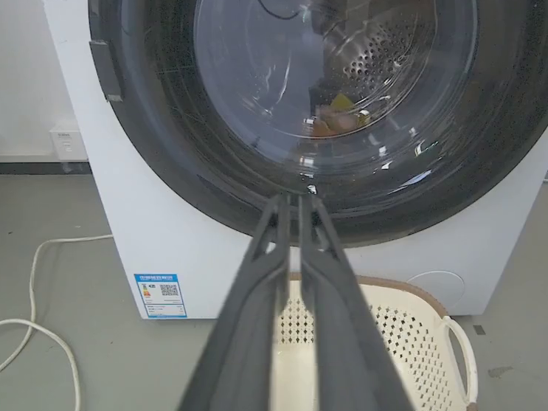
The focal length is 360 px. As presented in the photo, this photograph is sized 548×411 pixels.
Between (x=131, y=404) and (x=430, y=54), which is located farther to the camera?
(x=131, y=404)

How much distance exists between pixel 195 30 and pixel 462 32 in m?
0.298

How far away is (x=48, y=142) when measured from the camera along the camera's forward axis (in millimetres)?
1095

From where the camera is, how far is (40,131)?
1075 millimetres

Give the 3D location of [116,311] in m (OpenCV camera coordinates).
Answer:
(-0.299, 0.201, 0.717)

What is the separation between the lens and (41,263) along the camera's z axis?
0.834 meters

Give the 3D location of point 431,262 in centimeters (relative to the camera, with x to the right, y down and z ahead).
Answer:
(24.6, 9.0, 55.5)

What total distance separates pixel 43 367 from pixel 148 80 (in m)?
0.534

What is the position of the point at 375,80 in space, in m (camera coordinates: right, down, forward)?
(0.125, -0.153, 0.427)

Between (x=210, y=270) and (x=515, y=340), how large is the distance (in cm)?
55.0

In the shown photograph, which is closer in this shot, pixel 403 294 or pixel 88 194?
pixel 403 294

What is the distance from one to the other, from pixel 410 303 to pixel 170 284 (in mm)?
379

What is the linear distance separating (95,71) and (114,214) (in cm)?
20.3

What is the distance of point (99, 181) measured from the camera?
1.612 feet

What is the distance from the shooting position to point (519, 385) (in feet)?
1.826

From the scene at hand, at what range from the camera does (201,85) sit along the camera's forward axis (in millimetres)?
421

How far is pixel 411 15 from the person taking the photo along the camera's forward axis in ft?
1.245

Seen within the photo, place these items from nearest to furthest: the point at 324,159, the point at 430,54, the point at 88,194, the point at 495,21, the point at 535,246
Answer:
the point at 495,21
the point at 430,54
the point at 324,159
the point at 535,246
the point at 88,194

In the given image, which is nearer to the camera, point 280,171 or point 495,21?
point 495,21

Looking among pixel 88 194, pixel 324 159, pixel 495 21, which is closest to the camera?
pixel 495 21

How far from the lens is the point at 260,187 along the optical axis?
1.483 ft

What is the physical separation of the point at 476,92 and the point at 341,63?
6.19 inches

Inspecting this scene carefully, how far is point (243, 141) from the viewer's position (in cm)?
46.4
